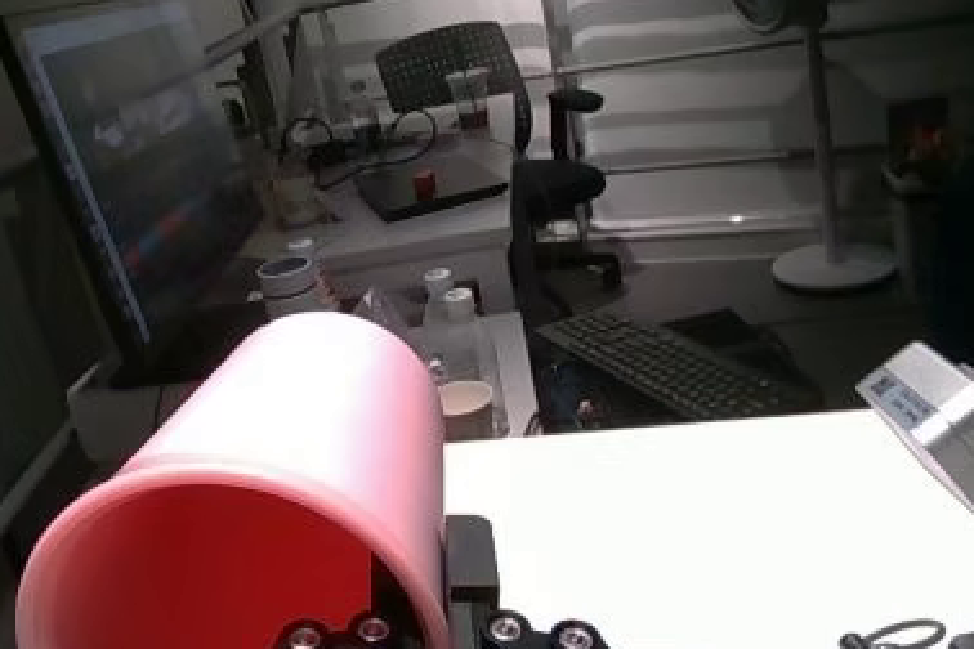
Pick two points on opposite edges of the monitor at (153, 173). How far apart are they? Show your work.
Actual size ~ 36.2 cm
Edge pixels: (88, 6), (203, 299)
Size in pixels = sqrt((203 - 88)**2 + (299 - 6)**2) = 315 px
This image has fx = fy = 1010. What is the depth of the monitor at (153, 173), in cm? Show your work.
Distance = focal length * actual size / size in pixels = 1010 * 36.2 / 315 = 116.1 cm
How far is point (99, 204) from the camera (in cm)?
100.4
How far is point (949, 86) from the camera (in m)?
2.879
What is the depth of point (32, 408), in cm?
155.5
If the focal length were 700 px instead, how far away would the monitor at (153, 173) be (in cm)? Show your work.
Distance = focal length * actual size / size in pixels = 700 * 36.2 / 315 = 80.4 cm
